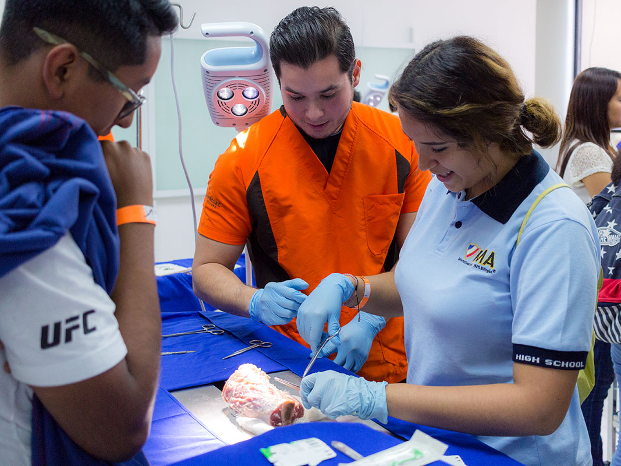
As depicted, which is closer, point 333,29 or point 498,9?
point 333,29

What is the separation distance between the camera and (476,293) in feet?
3.76

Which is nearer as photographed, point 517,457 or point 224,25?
point 517,457

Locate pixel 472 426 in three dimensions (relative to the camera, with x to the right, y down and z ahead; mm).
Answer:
(312, 372, 1049)

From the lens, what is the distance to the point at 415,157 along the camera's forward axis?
6.11 ft

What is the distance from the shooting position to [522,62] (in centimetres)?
556

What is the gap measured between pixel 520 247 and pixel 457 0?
16.0ft

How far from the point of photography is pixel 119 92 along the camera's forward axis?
752mm

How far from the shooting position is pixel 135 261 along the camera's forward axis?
2.43 feet

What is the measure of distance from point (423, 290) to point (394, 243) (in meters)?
0.67

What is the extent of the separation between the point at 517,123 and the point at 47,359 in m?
1.01

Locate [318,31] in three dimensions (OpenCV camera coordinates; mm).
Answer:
(24, -595, 1596)

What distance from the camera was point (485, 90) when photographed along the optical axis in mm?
1112

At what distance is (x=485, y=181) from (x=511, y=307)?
29 centimetres

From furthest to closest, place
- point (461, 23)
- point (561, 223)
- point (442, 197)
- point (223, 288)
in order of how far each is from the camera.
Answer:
point (461, 23) → point (223, 288) → point (442, 197) → point (561, 223)

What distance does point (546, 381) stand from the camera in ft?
3.28

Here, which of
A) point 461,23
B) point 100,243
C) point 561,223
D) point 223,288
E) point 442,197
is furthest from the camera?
point 461,23

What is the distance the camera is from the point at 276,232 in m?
1.77

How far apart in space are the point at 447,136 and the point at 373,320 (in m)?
0.65

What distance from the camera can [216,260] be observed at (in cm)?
182

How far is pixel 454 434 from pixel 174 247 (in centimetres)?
380

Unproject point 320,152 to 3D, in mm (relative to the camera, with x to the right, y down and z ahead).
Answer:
(35, -270, 1828)

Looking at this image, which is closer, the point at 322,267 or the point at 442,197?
the point at 442,197
